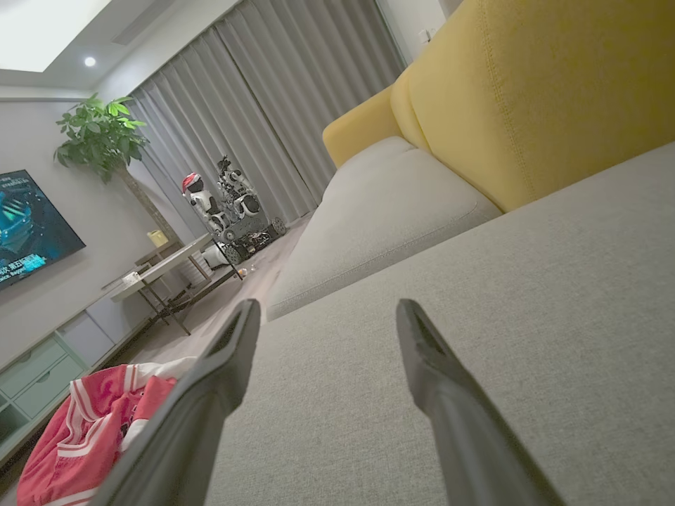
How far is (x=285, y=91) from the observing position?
361.5cm

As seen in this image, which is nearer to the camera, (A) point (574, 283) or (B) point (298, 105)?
(A) point (574, 283)

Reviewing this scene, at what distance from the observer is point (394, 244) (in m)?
0.714

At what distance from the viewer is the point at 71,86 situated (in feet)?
11.146

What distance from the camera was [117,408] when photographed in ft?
1.374

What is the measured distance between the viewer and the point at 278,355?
438mm

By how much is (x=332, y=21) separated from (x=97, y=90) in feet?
8.424

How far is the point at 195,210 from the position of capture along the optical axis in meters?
3.981

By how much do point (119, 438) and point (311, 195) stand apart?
365.0 centimetres

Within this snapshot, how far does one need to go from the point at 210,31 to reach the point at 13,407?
11.595 feet

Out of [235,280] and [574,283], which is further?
[235,280]

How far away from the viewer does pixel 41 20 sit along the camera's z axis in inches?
97.87

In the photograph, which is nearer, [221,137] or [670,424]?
[670,424]

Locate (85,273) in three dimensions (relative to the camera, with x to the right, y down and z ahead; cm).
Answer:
(-201.5, 15.7, 266.7)

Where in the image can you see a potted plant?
(99,134)

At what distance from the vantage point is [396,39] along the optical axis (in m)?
3.148

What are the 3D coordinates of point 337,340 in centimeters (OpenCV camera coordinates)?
(0.0, 10.2, 39.5)

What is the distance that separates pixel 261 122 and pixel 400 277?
366.4 centimetres
